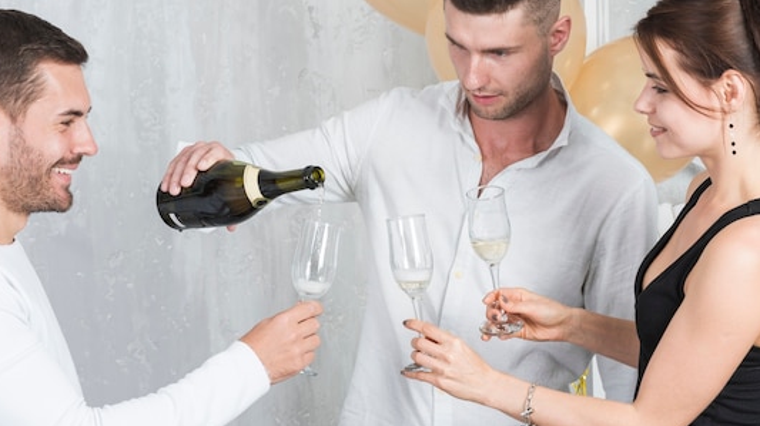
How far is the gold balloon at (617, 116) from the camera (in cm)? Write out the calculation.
Endpoints: (598, 48), (661, 182)
Real size ≈ 31.1 cm
Apparent size = √((661 − 598)² + (182 − 48)²) = 148 px
Focal length ≈ 1100 px
Distance from the camera = focal length × real size / apparent size = 1100 × 31.1 / 148 = 231.1 cm
